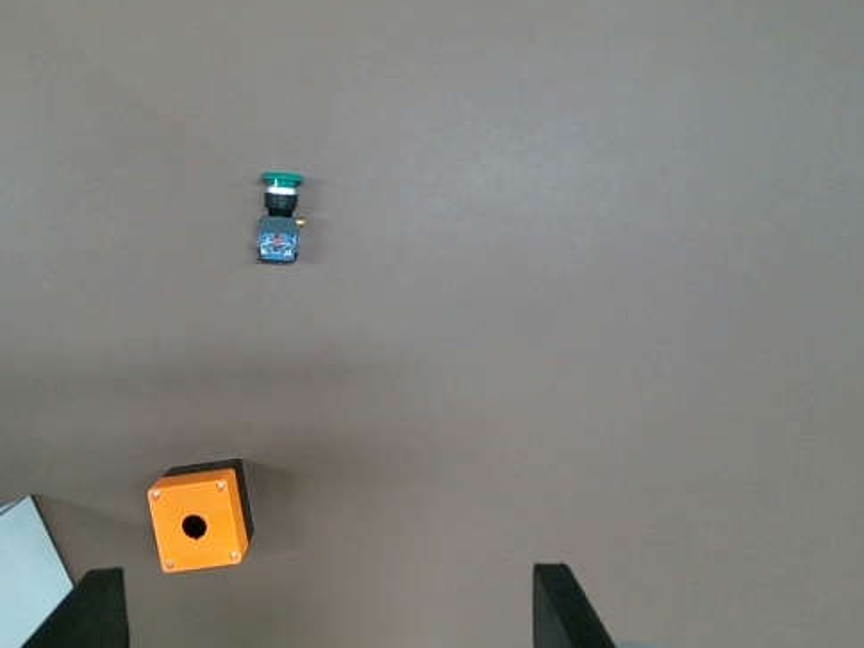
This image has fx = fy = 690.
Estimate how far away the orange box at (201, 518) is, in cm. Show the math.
Actual size ≈ 9.4 cm
Edges: (192, 464), (209, 566)
Size in pixels = sqrt((209 - 192)^2 + (566 - 464)^2) = 103 px
Depth = focal length * actual size / size in pixels = 690 * 9.4 / 103 = 63.0 cm
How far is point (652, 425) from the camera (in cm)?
64.7
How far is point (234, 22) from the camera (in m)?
0.61
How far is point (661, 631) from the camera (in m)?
0.67
